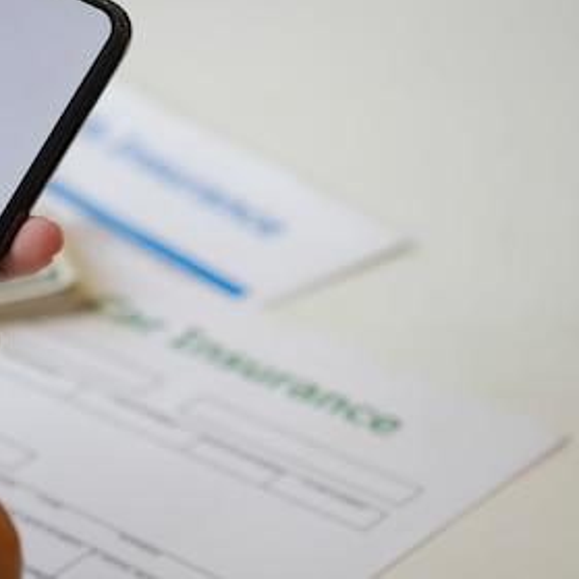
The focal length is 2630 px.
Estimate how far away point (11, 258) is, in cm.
89.6
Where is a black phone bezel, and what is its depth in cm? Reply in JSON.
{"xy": [13, 204], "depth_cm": 89.3}
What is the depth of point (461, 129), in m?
1.139
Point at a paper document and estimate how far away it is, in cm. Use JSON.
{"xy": [208, 204], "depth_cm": 109.1}
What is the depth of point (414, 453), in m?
0.956
